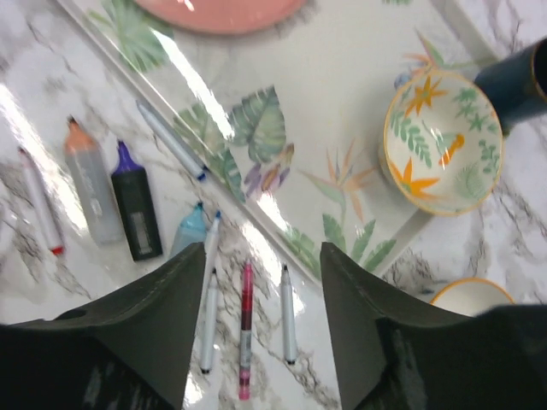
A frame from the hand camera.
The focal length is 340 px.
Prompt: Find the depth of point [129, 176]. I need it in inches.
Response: 10.4in

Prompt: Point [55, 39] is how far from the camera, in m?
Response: 0.273m

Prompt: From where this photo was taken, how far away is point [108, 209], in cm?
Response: 26.4cm

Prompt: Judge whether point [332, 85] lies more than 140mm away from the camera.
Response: yes

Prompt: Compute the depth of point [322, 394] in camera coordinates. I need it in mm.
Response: 308mm

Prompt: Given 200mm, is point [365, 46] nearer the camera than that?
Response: no

